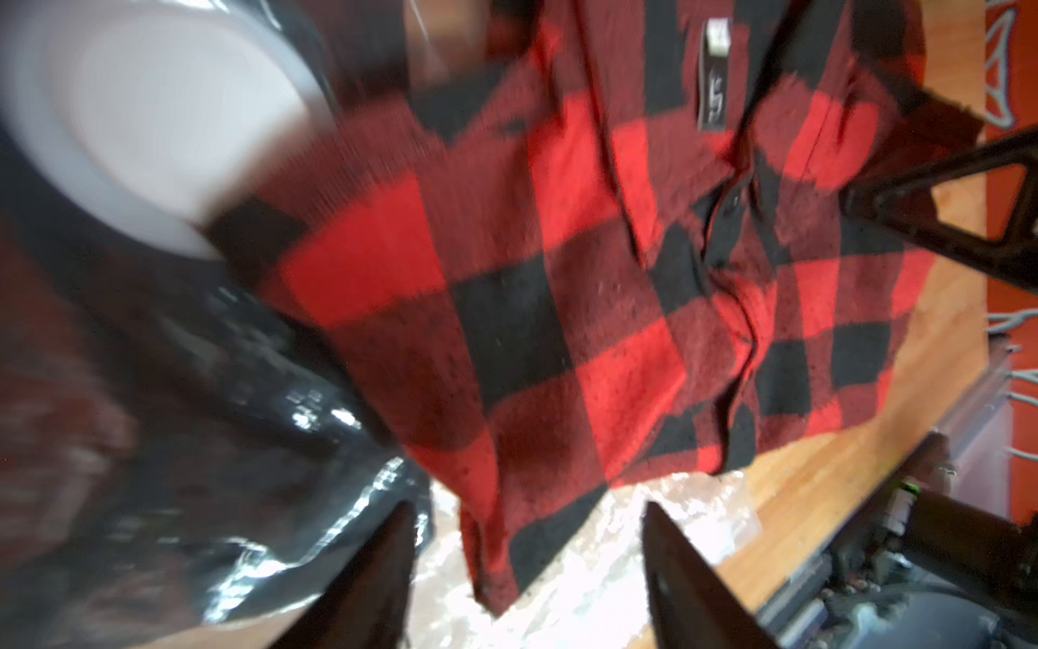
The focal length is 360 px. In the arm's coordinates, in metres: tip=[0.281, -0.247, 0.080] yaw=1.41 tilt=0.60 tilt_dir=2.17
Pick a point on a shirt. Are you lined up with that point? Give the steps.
Shirt: pixel (592, 289)
Spot straight below the gripper: (500, 492)
Error right in the image ≈ 0.034 m
Error up in the image ≈ 0.057 m
Image right, in the arm's axes = (cos(yaw), sin(yaw)) = (cos(1.41), sin(1.41)) = (0.160, 0.987)
Image up, in the arm's axes = (-sin(yaw), cos(yaw)) = (-0.987, 0.160)
Move = error right × image right + error up × image up = 0.034 × (0.160, 0.987) + 0.057 × (-0.987, 0.160) = (-0.051, 0.043) m
Goal = tip + move = (0.281, -0.247) + (-0.051, 0.043) = (0.230, -0.204) m
Distance to move = √((-0.051)² + 0.043²) = 0.067 m
Lined up (within 0.02 m)? 0.067 ≥ 0.02, so no
